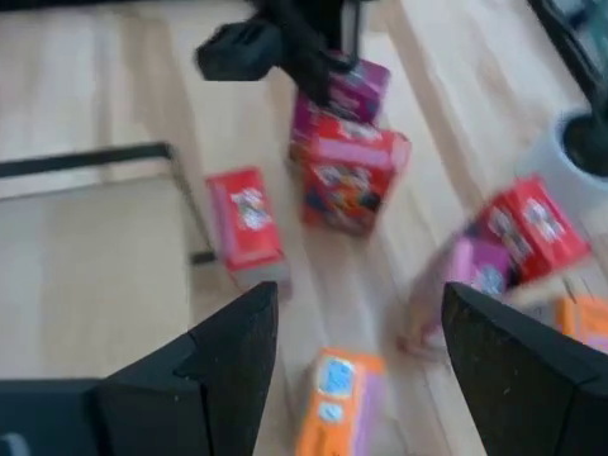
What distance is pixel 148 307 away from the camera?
23.0 cm

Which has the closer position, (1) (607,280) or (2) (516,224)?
(2) (516,224)

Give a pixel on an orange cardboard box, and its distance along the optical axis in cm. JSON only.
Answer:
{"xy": [332, 399], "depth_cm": 23.5}

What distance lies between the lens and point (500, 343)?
75 mm

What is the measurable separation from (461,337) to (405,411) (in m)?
0.288

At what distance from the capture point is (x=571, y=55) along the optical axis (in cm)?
52.0

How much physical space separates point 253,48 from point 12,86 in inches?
15.23

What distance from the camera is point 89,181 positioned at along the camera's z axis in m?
0.429

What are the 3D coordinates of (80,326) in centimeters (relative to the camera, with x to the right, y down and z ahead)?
(-11.9, 5.2, 22.3)

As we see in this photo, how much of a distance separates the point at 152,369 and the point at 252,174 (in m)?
0.241

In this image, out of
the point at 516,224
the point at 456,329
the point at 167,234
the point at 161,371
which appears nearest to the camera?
the point at 161,371

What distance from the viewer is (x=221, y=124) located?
1.524 feet

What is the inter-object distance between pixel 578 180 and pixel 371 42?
30.3 centimetres

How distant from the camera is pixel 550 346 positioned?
67mm

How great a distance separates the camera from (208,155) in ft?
1.466

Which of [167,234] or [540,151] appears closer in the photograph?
[167,234]

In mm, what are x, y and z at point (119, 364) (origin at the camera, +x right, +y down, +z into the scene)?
(-95, 70, 214)

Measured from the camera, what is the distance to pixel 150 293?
234 millimetres
